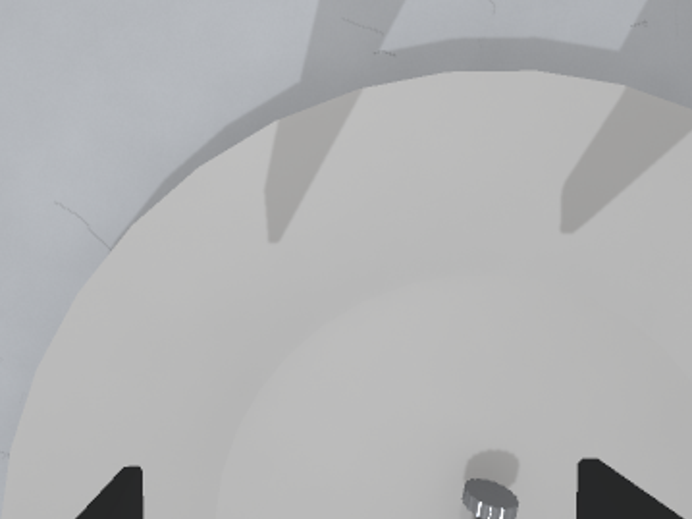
point-to-point distance the bolt at (x=488, y=512)–the plate at (x=492, y=352) (cm):
4.1
nearer to lens (the plate at (x=492, y=352) / the spot at pixel (x=532, y=97)):
spot at pixel (x=532, y=97)
d(the spot at pixel (x=367, y=174), the spot at pixel (x=245, y=49)) (cm):
4.9
camera depth of the bolt at (x=488, y=512) (cm):
16.8
the spot at pixel (x=596, y=166) camera depth (cm):
15.8
Euclidean the spot at pixel (x=532, y=97)–the spot at pixel (x=596, y=166) (cm):
2.6
the spot at pixel (x=644, y=164) camera distance (cm):
15.8
